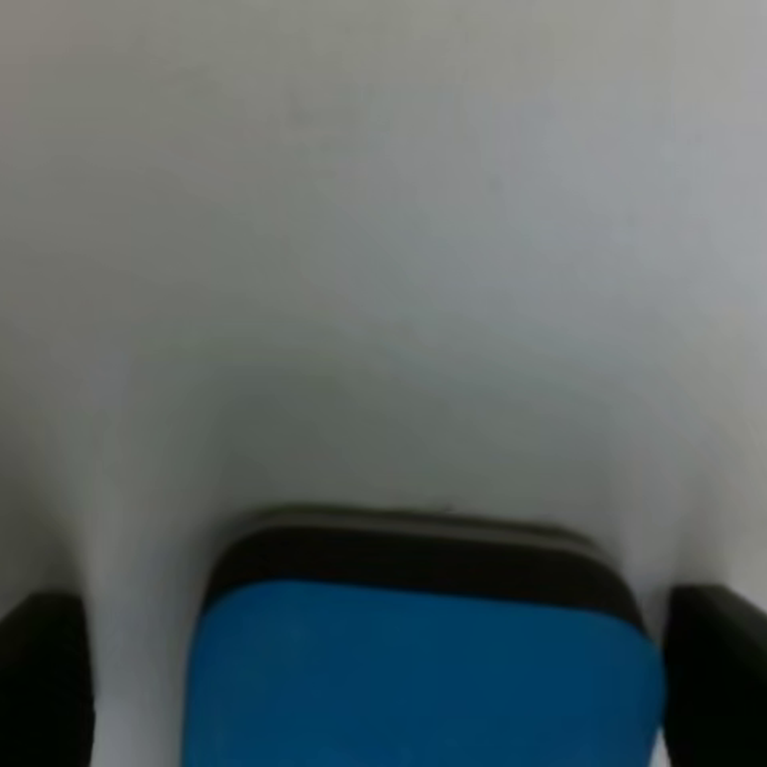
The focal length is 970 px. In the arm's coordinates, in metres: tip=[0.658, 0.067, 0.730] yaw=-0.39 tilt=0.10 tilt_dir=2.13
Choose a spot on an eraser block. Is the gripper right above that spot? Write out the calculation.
Eraser block: pixel (419, 668)
Spot straight below the gripper: (370, 624)
Offset right in the image ~ 0.006 m
Offset up in the image ~ 0.010 m (measured parallel to the ground, though from here the point appears below the landing spot)
Image right, in the arm's axes = (cos(yaw), sin(yaw)) = (cos(-0.39), sin(-0.39)) = (0.925, -0.380)
Image up, in the arm's axes = (-sin(yaw), cos(yaw)) = (0.380, 0.925)
Move = offset right * image right + offset up * image up = 0.006 * (0.925, -0.380) + 0.010 * (0.380, 0.925) = (0.009, 0.007) m
Goal = tip + move = (0.658, 0.067) + (0.009, 0.007) = (0.667, 0.074) m
Distance to move = sqrt(0.009**2 + 0.007**2) = 0.011 m
Lined up (within 0.02 m)? 0.011 < 0.02, so yes
